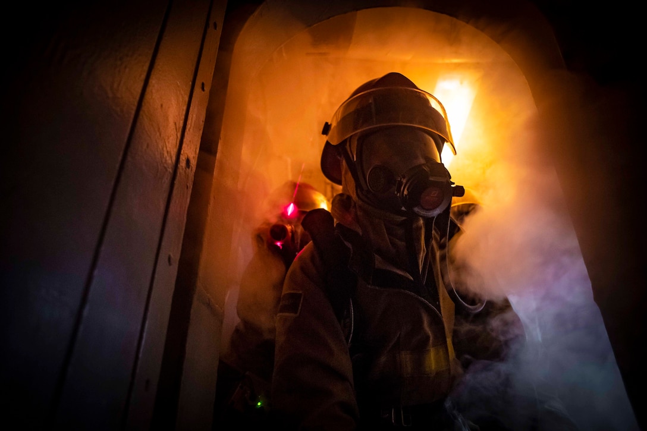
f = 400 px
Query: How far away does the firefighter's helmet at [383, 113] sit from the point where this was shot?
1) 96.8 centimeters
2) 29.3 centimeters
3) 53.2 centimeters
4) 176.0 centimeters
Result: 1)
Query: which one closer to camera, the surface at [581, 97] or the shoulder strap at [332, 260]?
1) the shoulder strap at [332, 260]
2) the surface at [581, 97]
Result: 2)
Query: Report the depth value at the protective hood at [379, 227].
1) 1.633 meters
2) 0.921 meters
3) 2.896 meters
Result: 2)
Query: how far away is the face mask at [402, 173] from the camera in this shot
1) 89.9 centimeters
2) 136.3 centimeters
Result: 1)
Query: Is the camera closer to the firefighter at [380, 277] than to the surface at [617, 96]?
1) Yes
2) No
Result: 2)
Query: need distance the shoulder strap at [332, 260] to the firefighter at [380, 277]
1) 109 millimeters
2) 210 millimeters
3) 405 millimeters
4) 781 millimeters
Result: 1)
